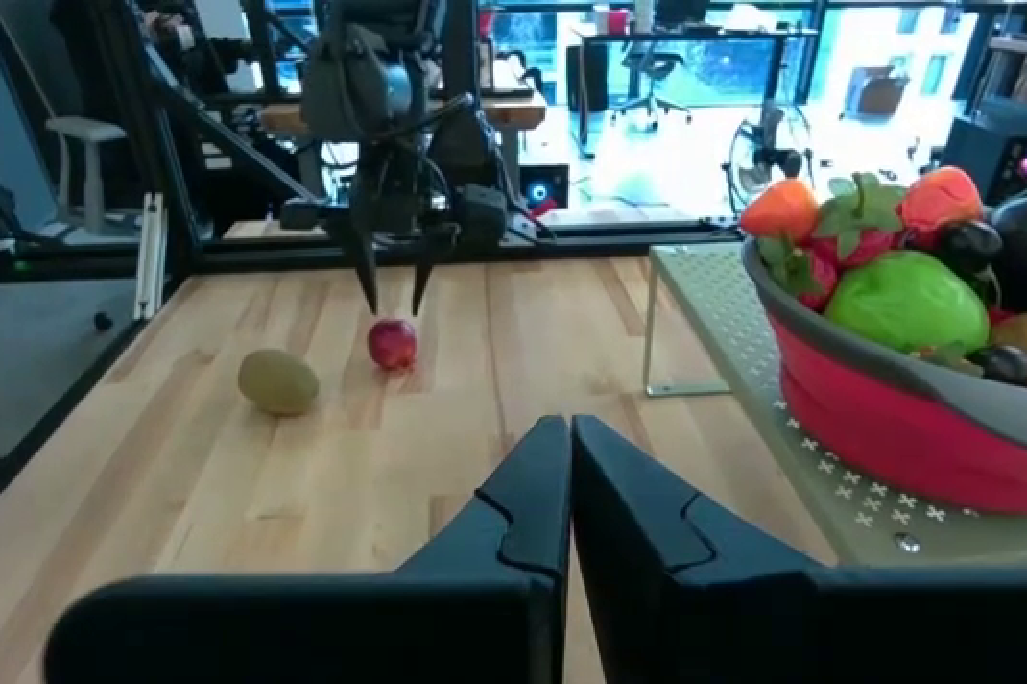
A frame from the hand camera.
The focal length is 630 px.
1. If the robot finishes with the kiwi at (277,381) and moves on to the green apple at (903,300), is its sideways motion in the image to the left or right? Format: JSON
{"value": "right"}
2. When the kiwi at (277,381) and the green apple at (903,300) are slid together sideways, which edge of the kiwi at (277,381) makes contact, right or left? Format: JSON
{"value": "right"}
3. Towing the kiwi at (277,381) and the green apple at (903,300) away from the lens together, is the kiwi at (277,381) the trailing one? Format: JSON
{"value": "no"}
